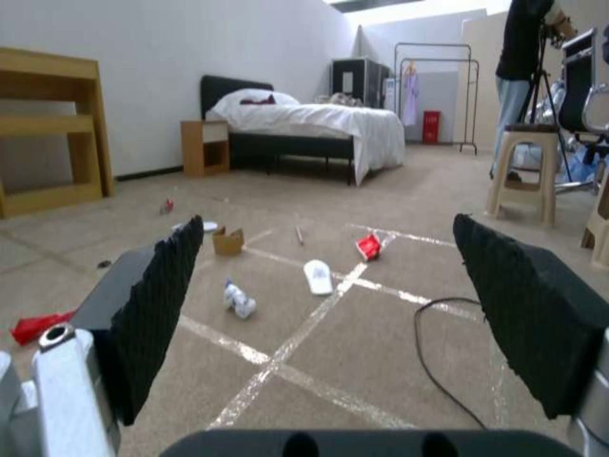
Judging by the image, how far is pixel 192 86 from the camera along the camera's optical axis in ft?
11.771

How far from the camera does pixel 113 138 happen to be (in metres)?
2.884

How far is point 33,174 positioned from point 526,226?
3527 mm

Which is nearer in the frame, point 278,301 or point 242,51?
point 278,301

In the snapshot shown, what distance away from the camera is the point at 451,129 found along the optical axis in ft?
19.832

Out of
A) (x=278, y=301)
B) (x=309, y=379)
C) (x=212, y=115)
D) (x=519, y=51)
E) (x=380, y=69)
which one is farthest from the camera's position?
(x=380, y=69)

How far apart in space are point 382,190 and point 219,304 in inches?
77.52

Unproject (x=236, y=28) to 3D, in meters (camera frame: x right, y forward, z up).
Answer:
(-0.926, 4.081, 1.987)

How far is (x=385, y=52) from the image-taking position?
694.0cm

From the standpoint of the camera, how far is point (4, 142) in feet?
7.384

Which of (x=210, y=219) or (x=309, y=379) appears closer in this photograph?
(x=309, y=379)

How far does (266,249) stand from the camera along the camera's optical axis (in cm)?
153.5

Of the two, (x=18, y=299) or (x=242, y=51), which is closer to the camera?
(x=18, y=299)

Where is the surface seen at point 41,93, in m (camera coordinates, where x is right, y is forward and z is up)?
(-1.999, 2.324, 0.763)

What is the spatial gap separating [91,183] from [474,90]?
5.833m

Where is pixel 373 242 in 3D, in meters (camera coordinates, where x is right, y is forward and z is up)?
(0.321, 1.484, -0.049)

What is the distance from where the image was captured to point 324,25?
605.7cm

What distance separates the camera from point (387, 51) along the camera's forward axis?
6904mm

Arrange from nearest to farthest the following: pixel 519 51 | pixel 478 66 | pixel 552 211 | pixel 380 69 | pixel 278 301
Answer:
pixel 278 301
pixel 552 211
pixel 519 51
pixel 478 66
pixel 380 69

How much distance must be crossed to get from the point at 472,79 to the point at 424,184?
3.535 metres

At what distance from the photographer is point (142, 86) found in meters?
3.080

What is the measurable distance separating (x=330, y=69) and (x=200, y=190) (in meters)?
4.570

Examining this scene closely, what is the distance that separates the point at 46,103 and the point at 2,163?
45.3cm
